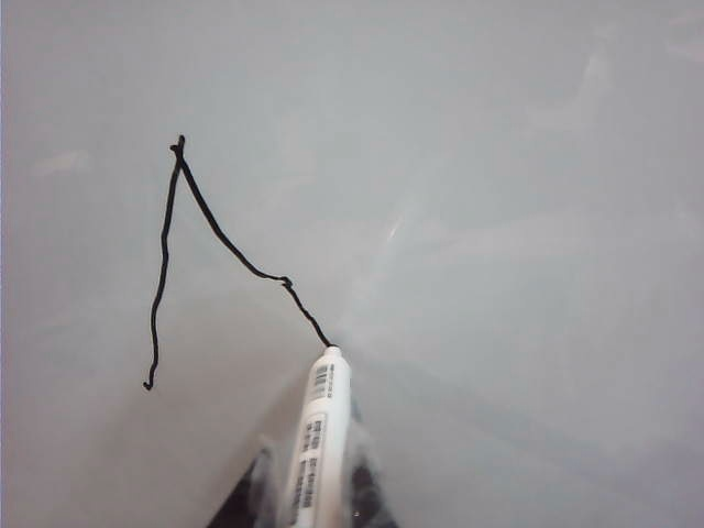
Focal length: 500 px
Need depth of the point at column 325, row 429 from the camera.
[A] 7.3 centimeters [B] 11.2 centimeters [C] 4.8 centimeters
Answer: B
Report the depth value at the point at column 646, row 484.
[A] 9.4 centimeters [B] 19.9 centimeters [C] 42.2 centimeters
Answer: B
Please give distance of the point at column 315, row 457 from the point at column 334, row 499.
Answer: 1.2 centimeters
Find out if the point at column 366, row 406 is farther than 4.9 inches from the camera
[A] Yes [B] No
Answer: A
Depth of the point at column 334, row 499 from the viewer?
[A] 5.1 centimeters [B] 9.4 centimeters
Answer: B
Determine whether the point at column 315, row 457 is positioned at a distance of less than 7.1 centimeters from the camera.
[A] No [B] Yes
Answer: A
